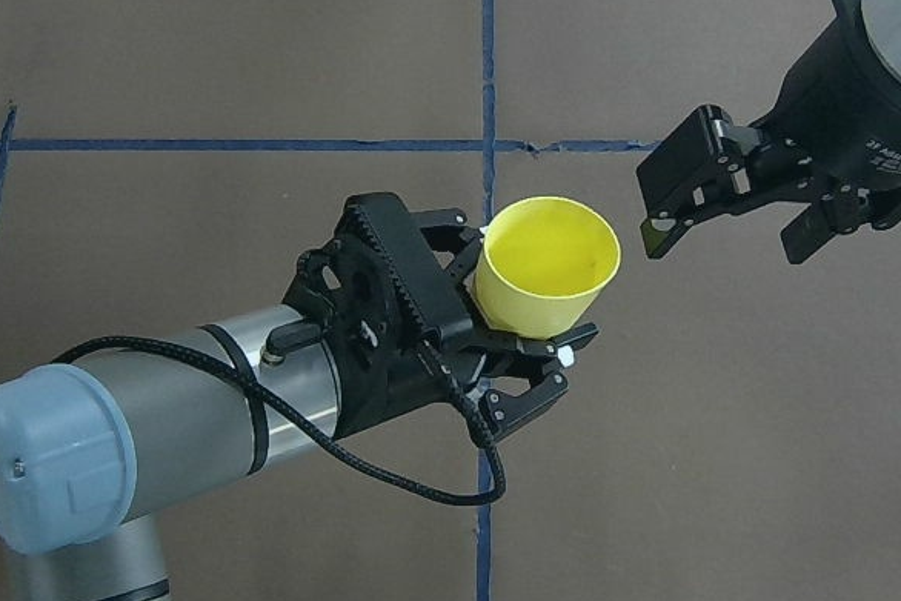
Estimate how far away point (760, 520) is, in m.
0.791
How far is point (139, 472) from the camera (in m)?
0.458
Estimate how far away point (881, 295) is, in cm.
85.5
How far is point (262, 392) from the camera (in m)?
0.492
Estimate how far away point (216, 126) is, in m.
0.900
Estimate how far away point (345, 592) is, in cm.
76.9
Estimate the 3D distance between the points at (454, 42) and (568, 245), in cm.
35.1
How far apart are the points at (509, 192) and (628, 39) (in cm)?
17.8
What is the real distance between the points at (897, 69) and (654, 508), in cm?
44.3
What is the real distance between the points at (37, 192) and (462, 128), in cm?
35.1
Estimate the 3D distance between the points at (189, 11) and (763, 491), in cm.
62.6
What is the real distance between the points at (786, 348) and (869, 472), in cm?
11.1
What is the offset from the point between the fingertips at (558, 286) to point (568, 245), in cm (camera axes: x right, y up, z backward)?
0.5, 2.5, 0.8
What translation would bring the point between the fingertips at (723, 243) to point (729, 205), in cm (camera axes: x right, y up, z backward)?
-1.2, 1.6, 7.5
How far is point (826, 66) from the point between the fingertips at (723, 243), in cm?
15.3
